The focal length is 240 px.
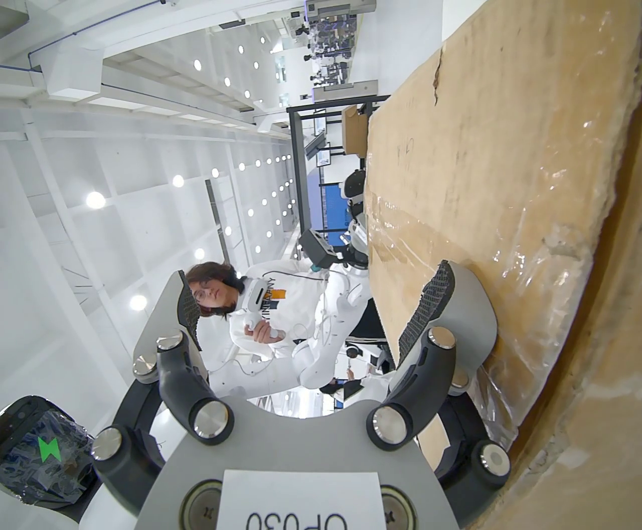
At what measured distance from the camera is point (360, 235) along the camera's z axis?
40.2 cm

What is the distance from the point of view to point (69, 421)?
448mm

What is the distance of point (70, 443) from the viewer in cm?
41.1

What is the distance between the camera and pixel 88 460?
41.3cm

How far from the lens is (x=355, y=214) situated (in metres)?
0.401

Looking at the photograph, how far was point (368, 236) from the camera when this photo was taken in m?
0.383
